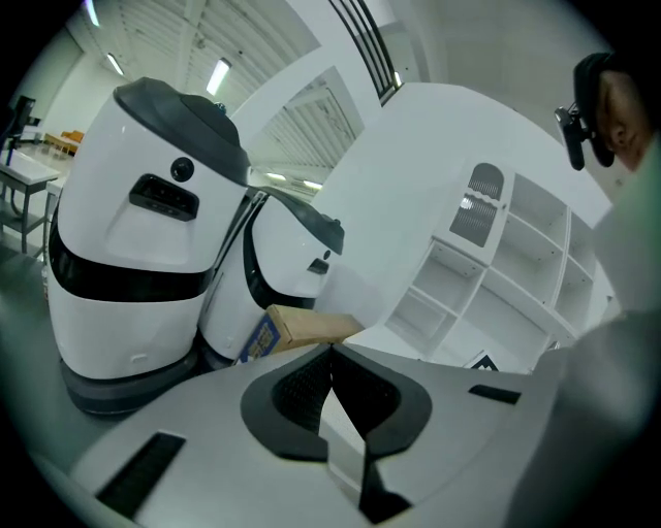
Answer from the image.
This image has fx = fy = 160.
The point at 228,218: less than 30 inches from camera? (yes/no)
yes
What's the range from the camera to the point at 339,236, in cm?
around 78.9 centimetres
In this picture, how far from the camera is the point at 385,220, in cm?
around 104.9 centimetres
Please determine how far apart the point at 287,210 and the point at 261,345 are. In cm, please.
around 51.3 centimetres
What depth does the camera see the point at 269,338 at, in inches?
around 17.1 inches
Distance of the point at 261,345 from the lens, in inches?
around 17.5 inches
